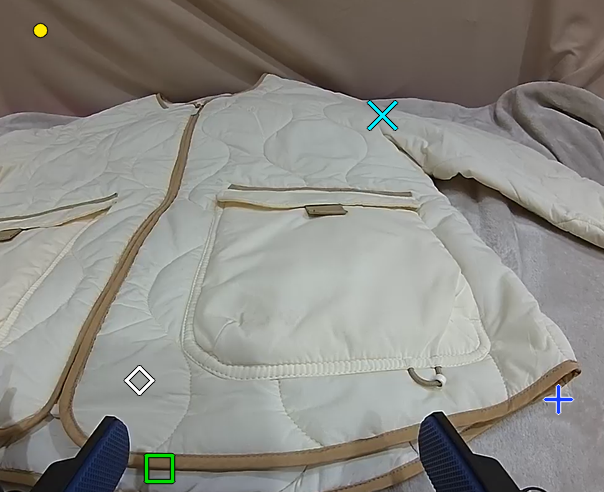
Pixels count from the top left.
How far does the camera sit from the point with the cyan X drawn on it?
471 mm

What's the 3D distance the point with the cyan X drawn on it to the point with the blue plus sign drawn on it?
391 mm

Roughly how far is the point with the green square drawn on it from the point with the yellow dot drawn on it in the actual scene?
669 mm

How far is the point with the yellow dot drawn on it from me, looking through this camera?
451 mm

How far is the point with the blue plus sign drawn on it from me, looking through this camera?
179 mm

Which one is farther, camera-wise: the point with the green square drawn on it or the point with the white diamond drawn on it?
the point with the white diamond drawn on it

